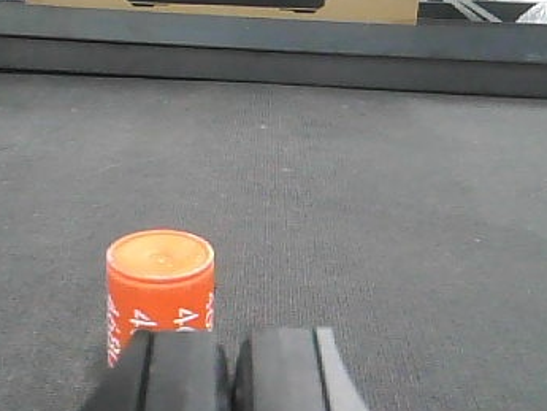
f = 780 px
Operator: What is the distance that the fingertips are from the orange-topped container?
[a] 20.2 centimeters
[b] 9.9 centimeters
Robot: [a] 20.2 centimeters
